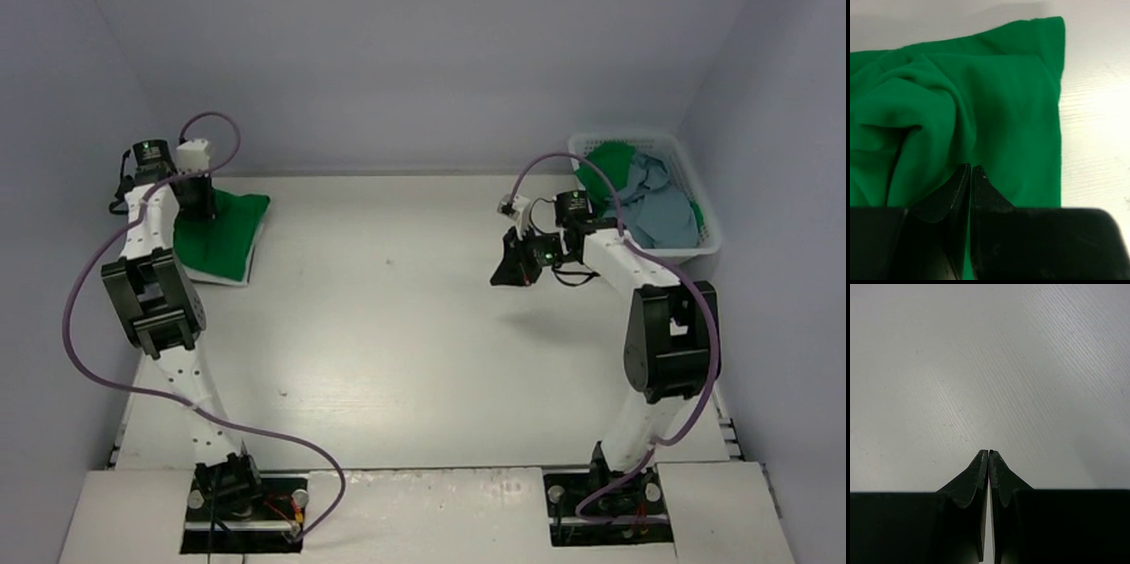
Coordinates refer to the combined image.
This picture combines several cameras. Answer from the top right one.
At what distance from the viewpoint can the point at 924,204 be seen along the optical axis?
0.080m

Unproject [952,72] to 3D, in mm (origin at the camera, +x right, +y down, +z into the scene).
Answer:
(-26, -47, 158)

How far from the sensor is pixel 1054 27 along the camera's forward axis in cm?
18.4

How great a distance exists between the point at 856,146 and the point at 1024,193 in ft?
0.407

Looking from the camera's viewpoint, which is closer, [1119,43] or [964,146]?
[964,146]

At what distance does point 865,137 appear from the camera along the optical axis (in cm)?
12.1

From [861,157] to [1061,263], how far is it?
0.405ft

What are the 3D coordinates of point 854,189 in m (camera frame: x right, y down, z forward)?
(-0.079, 0.029, 0.128)

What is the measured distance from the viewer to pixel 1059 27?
0.185 meters

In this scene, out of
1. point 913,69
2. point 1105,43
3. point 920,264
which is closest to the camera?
point 920,264

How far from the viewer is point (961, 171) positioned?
0.409 ft

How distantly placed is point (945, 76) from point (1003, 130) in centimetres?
5.6

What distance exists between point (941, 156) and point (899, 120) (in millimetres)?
31

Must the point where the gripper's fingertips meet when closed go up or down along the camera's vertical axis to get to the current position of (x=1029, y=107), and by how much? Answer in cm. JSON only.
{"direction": "up", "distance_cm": 4.4}

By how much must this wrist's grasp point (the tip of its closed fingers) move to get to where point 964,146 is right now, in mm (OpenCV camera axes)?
(-4, -15, 4)

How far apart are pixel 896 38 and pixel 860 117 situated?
0.425 feet

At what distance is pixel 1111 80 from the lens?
0.784 feet

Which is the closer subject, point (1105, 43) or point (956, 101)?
point (956, 101)

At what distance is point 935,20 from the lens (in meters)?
0.214

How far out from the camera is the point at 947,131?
13.5 centimetres

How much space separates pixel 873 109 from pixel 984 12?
6.16 inches

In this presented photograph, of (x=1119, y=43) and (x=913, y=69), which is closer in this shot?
(x=913, y=69)

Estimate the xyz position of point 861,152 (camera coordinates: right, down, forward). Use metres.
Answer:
(-0.071, 0.007, 0.123)

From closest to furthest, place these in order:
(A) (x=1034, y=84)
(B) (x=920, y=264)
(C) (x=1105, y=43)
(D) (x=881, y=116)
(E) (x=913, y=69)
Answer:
(B) (x=920, y=264)
(D) (x=881, y=116)
(E) (x=913, y=69)
(A) (x=1034, y=84)
(C) (x=1105, y=43)

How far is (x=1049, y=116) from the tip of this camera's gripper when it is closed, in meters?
0.077

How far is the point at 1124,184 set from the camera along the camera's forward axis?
258mm

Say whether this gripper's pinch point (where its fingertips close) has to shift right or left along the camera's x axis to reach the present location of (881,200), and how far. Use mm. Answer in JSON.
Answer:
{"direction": "left", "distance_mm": 48}
